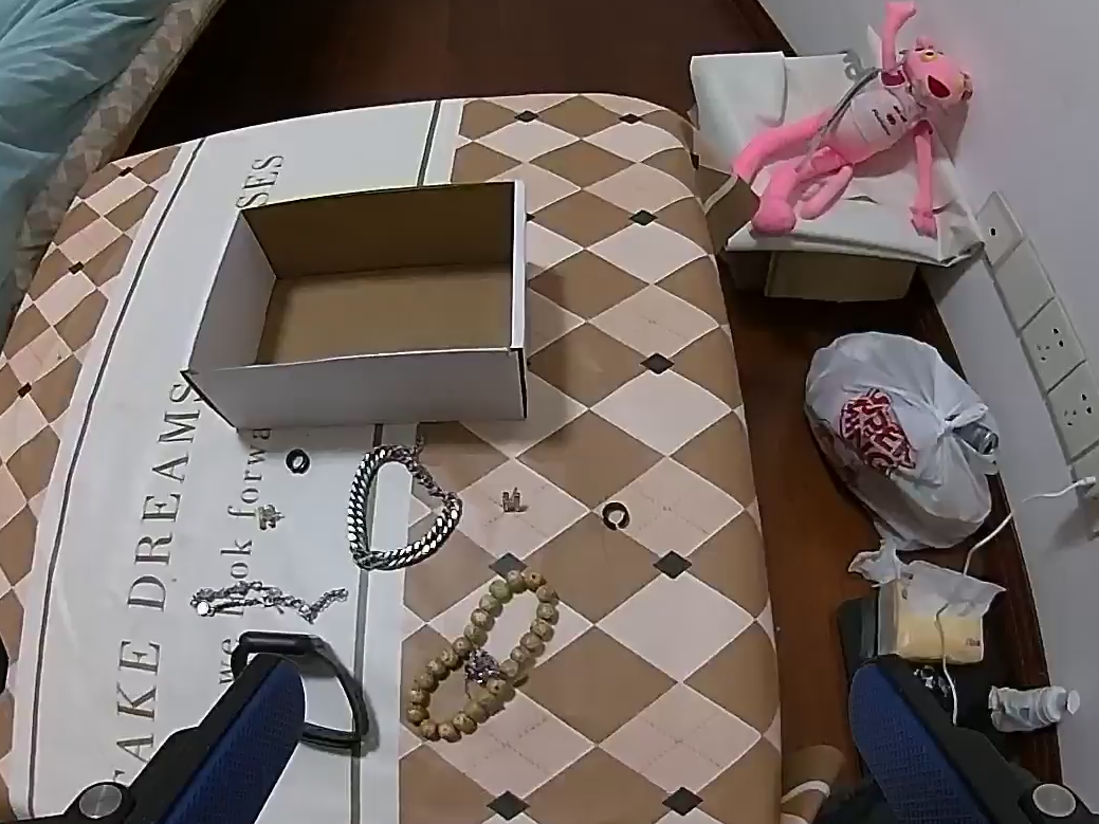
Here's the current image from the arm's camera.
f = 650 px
Which direction, right or left in the image, do you nudge the pink plush toy to move it farther from the jewelry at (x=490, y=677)?
=> right
With +z pointing forward from the camera, does the pink plush toy have the lesser z coordinate compared with the jewelry?
=> no
Suppose the jewelry slid a tiny bit left within the picture. Would its on-screen distance from the pink plush toy grow?
=> yes
Subtracting the camera distance of the jewelry from that of the pink plush toy, is the result positive or negative?
=> positive
Which side of the photo, top or bottom, should a crop start from so that the jewelry disappears before the pink plush toy?
=> bottom
